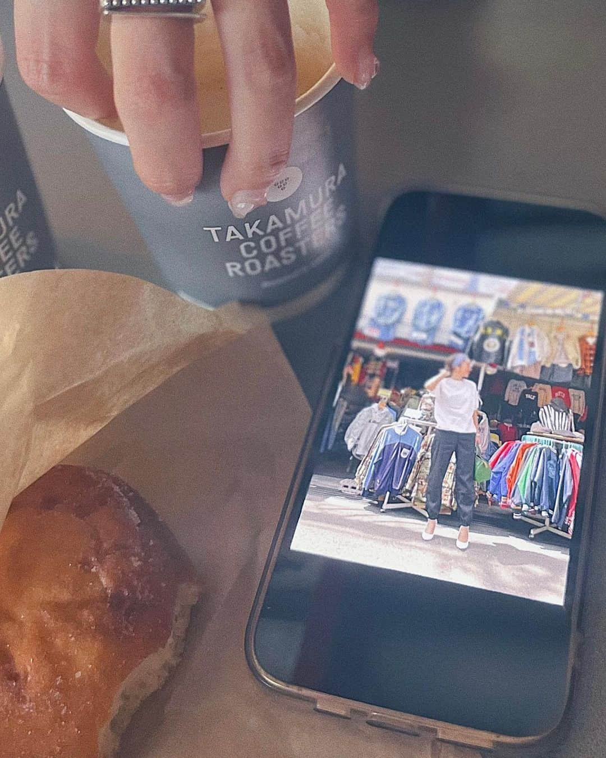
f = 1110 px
Question: Do you know how wide the gray paper coffee cup seen at (266, 232) is? Reply in plain English.
Answer: The gray paper coffee cup seen at (266, 232): about 0.068 m.

Question: Can you tell how far the gray paper coffee cup seen at (266, 232) is from the camera? Reply in plain English.
Answer: 0.346 m.

